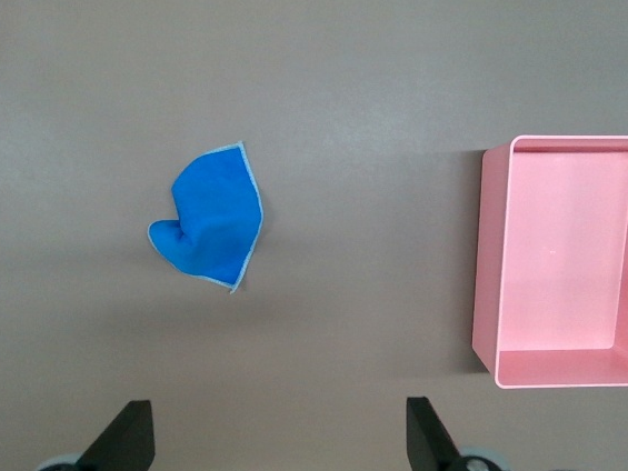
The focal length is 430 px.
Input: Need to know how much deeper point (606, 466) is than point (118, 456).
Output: 56.5 cm
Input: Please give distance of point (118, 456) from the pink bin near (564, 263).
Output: 67.4 cm
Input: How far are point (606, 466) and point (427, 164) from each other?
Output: 57.3 cm
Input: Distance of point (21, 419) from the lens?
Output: 64.3 cm
